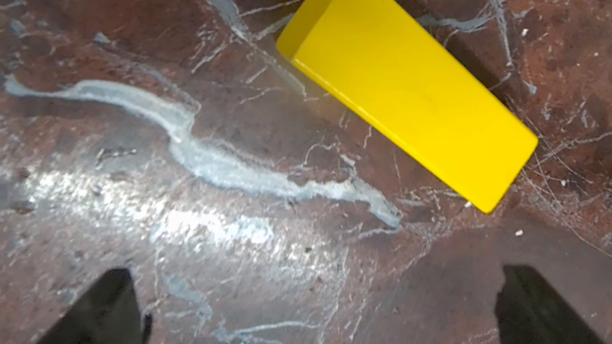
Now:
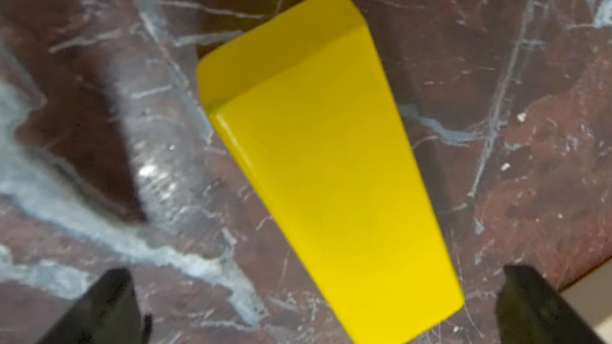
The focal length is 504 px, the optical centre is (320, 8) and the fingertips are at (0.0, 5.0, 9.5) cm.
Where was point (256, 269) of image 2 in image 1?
[378, 179]
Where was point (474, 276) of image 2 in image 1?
[551, 130]
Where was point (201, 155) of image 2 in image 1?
[305, 105]
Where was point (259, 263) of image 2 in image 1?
[377, 174]
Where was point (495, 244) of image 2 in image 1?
[554, 97]
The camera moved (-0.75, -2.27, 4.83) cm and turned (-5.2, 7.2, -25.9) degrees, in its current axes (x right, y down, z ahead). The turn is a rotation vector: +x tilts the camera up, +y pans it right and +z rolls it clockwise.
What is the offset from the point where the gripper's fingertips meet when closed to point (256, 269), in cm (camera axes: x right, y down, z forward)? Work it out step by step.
Match in image 1: (378, 179)
Lens distortion: small
With the camera's turn undone = (378, 179) rotated by (5.2, -7.2, 25.9) degrees = (247, 125)
Disparity in y = 125 − 269 = -144 px
Pixels from centre = 125 − 8 = 117 px
Depth = (focal length × move down − pixels from centre × move ahead) / disparity = (504 × (-2.27) − 117 × 4.83) / (-144) = (-1144.08 − 565.11) / (-144) = -1709.19 / (-144) = 11.9 cm
Right of the camera ≈ -1.5 cm
Down from the camera ≈ 5.7 cm
From the fingertips = (right, down, depth) − fingertips = (-1.5, 5.7, 11.9) − (0.0, 5.0, 9.5) = (-1.5, 0.7, 2.4) cm
Between the fingers? no
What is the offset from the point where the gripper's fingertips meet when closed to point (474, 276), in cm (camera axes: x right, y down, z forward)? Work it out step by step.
Match in image 1: (551, 130)
Lens distortion: small, but non-square pixels can throw off triangulation
Estimated depth ≈ 15.6 cm
Right of the camera ≈ 4.8 cm
Down from the camera ≈ 7.8 cm
From the fingertips = (right, down, depth) − fingertips = (4.8, 7.8, 15.6) − (0.0, 5.0, 9.5) = (4.8, 2.8, 6.1) cm
Between the fingers? no
